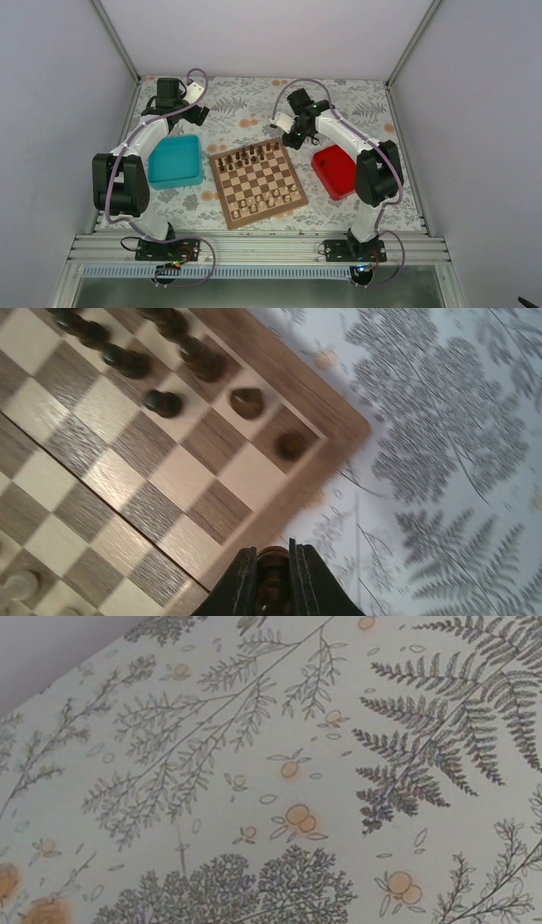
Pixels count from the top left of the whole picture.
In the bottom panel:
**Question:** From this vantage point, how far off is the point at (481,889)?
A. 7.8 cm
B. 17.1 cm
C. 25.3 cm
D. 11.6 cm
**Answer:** C

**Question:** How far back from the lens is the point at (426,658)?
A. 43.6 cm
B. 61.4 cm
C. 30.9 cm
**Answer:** C

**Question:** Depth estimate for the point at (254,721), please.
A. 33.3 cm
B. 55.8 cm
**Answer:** A

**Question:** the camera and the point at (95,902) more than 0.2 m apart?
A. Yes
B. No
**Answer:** A

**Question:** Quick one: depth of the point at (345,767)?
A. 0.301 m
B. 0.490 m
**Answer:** A

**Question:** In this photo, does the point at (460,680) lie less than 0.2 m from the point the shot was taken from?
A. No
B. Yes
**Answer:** A

